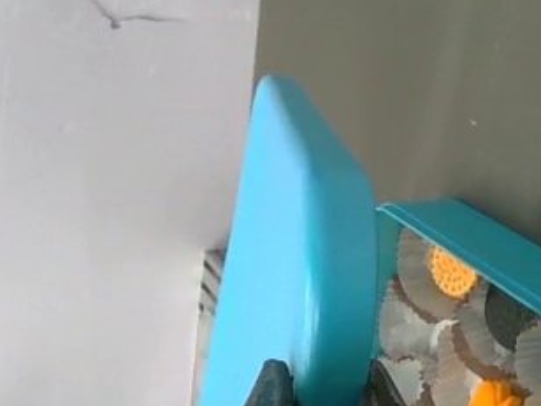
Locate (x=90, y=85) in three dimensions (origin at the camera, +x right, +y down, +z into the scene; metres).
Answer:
(-0.177, -0.115, 0.729)

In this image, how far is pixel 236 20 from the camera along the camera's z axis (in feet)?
2.52

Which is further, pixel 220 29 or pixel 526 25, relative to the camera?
pixel 220 29

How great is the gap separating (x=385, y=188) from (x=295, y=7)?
199mm

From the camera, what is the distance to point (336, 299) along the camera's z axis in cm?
11.8

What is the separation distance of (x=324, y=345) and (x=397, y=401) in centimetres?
1.6

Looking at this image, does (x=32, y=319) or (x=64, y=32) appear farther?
(x=32, y=319)

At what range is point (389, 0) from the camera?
19.55 inches

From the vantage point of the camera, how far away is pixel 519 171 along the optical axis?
39.2 cm

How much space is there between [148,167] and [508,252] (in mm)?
500

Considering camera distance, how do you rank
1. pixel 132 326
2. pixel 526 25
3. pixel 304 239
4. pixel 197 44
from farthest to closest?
pixel 132 326 → pixel 197 44 → pixel 526 25 → pixel 304 239

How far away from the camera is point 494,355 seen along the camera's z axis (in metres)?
0.39

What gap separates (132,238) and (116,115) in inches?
5.59

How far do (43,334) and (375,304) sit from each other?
0.75 meters

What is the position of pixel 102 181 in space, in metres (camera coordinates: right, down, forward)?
(-0.177, -0.021, 0.769)

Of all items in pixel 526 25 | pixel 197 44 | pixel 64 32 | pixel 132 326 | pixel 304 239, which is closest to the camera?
pixel 304 239

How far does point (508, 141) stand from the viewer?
0.40 metres

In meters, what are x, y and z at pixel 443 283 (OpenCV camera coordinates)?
(0.111, 0.051, 0.429)

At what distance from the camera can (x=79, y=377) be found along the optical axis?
839mm

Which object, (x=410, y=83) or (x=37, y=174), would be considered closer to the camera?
(x=410, y=83)

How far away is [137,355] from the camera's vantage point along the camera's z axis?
86.4 cm

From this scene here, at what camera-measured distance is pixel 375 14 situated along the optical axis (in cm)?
51.3

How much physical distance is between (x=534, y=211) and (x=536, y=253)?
28 millimetres
